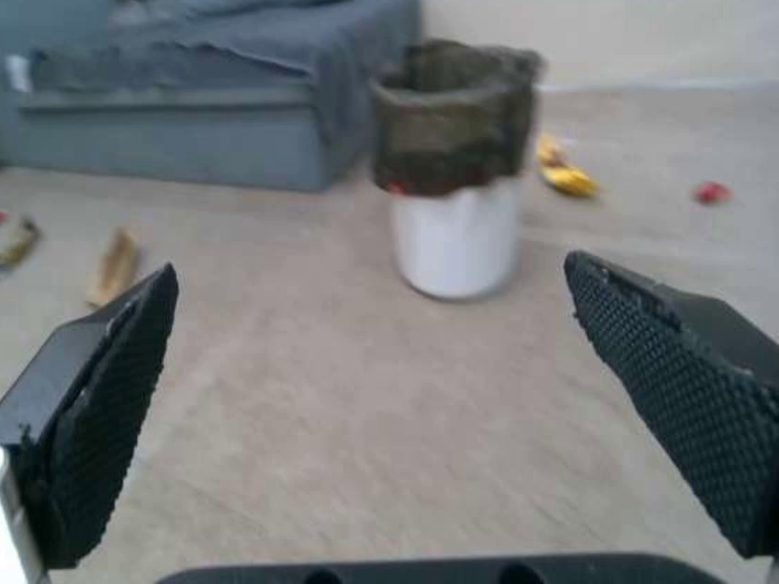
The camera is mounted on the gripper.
- What distance is the trash bin at (457,107) from the camera at in centimeters? Roughly is fine.
- About 62cm
- Does the trash bin at (457,107) measure less than 40cm from side to side?
- Yes
